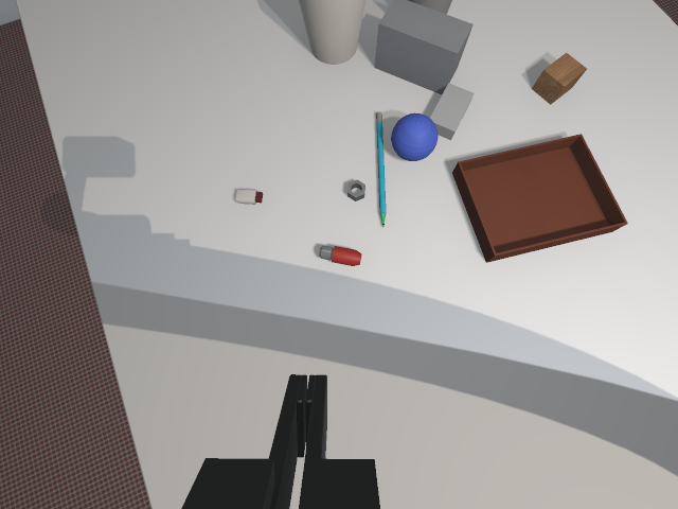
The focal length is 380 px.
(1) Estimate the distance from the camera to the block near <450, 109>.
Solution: 435 mm
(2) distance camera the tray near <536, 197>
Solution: 415 mm
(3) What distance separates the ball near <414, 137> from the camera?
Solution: 391 mm
